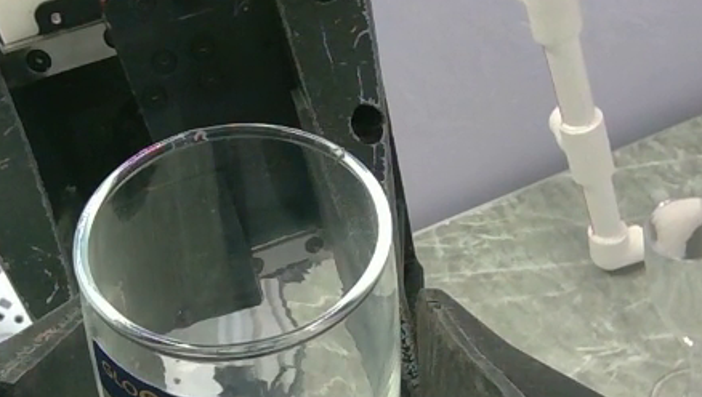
Give me the depth of pixel column 56, row 192. [centimetres] Answer in JSON. -> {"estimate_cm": 16.3}
Give me the depth of pixel column 223, row 93. [centimetres] Answer in JSON. -> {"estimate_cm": 17.6}
Give me the depth of pixel column 28, row 258. [centimetres] Answer in JSON. -> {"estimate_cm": 15.4}
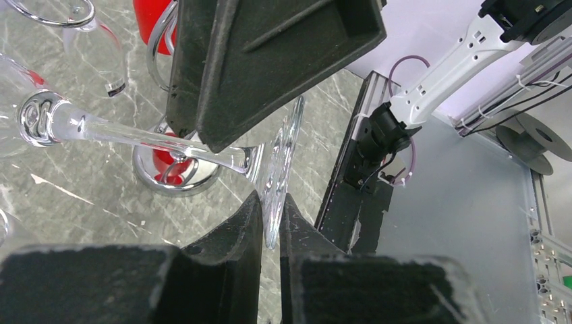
Give me the depth of pixel column 377, row 184. [centimetres] Answer in JSON. -> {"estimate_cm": 62.2}
Give me the depth of pixel column 519, row 221. [centimetres] Answer in JSON. -> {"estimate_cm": 72.1}
Give me the depth of pixel column 408, row 252. [centimetres] Answer in JSON. -> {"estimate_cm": 56.6}
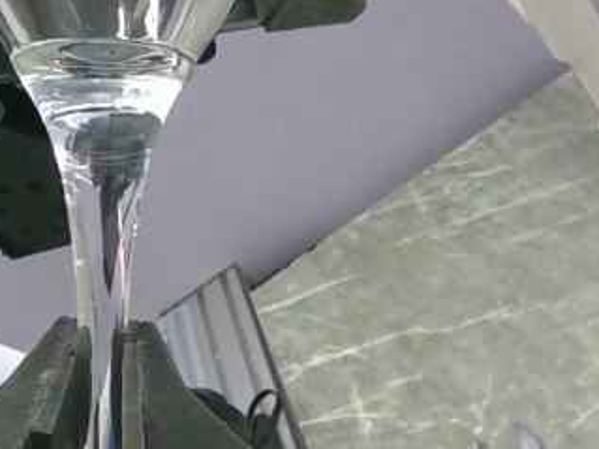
Give me the depth of pixel column 286, row 386. [centimetres] Answer in JSON. -> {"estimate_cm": 69.4}
Give me the depth of pixel column 256, row 250. [centimetres] Answer in JSON. -> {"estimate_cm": 82.8}
Give me the depth of pixel column 549, row 34. [centimetres] Answer in JSON. -> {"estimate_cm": 56.2}
